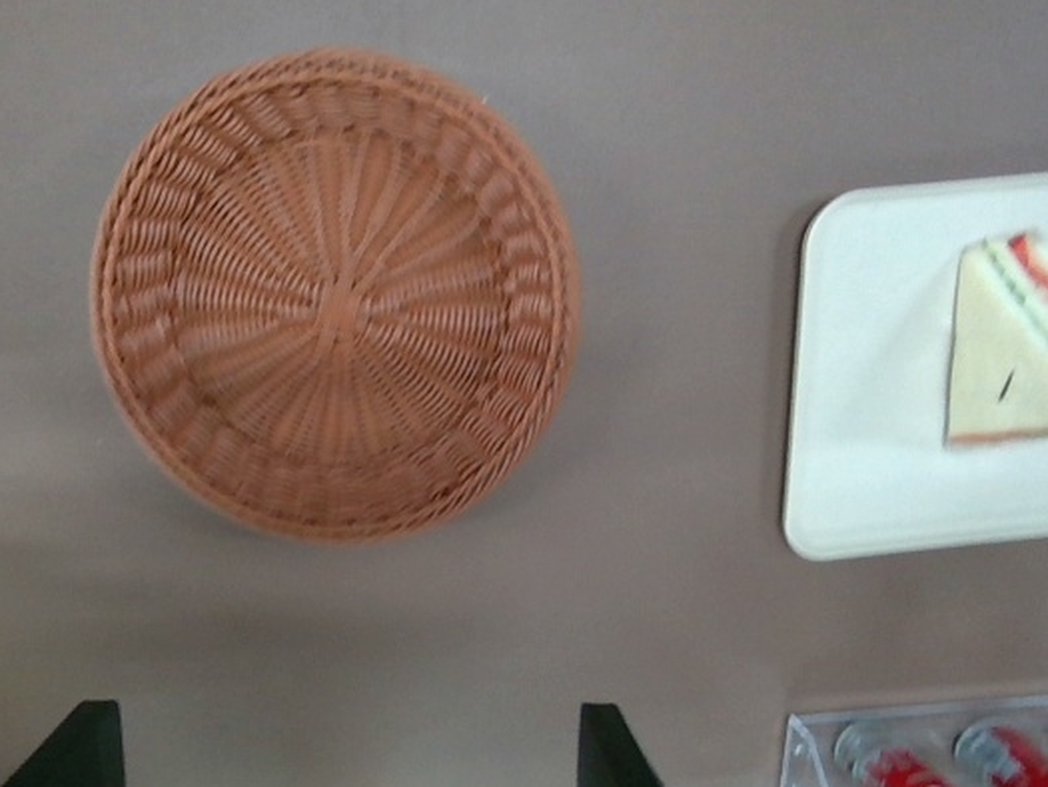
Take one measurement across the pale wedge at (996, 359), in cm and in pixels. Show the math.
True size ≈ 14.2 cm
Opposite edges: (996, 238), (996, 442)
Size in pixels = 442 − 238 = 204 px
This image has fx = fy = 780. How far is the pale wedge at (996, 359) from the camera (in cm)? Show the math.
Distance from the camera = focal length × true size ÷ size in pixels = 780 × 14.2 ÷ 204 = 54.3 cm
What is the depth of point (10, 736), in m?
0.611
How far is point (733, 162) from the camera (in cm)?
50.2
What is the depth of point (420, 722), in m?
0.628
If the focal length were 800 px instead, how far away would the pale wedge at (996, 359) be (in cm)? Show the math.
Distance from the camera = focal length × true size ÷ size in pixels = 800 × 14.2 ÷ 204 = 55.7 cm
